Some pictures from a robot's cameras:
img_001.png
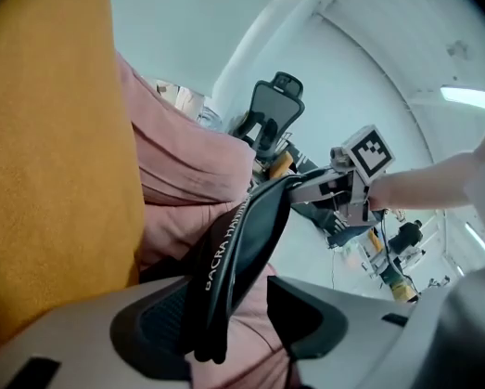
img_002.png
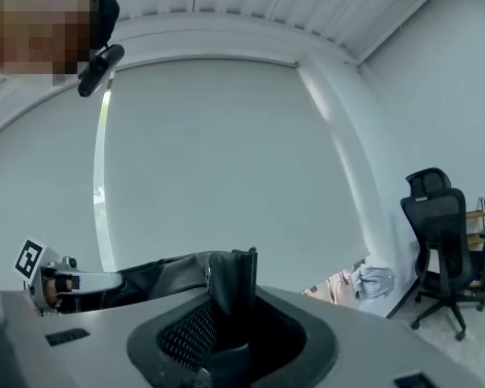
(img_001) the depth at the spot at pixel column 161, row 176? 23.0 cm
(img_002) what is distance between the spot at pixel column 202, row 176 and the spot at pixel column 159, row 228 35.8 cm
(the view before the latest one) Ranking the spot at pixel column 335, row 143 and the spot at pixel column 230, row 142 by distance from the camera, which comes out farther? The spot at pixel column 335, row 143
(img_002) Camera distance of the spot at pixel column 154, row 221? 70.9 cm
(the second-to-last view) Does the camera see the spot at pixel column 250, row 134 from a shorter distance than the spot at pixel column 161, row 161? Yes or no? No
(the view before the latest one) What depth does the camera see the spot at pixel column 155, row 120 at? 20.5 cm
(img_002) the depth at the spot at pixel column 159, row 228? 70.6 cm
